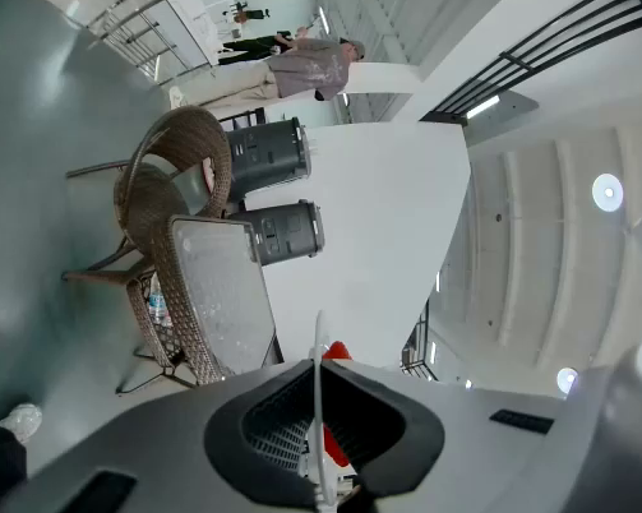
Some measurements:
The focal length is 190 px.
<question>How far is the surface at (419, 202) from where the picture was taken, in feet?</question>
<answer>8.1 ft or so.</answer>
<question>The surface at (411, 262) is further than the surface at (158, 303) by how much, in feet?</question>
<answer>Roughly 6.9 ft farther from the camera.</answer>
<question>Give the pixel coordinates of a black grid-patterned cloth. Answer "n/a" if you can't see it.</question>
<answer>n/a</answer>
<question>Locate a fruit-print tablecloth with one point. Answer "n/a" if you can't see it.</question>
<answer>n/a</answer>
<question>Report the depth value at the table at pixel (221, 295). Give it in feet. Answer "n/a" if you can't see it.</question>
<answer>Looks like 1.7 ft.</answer>
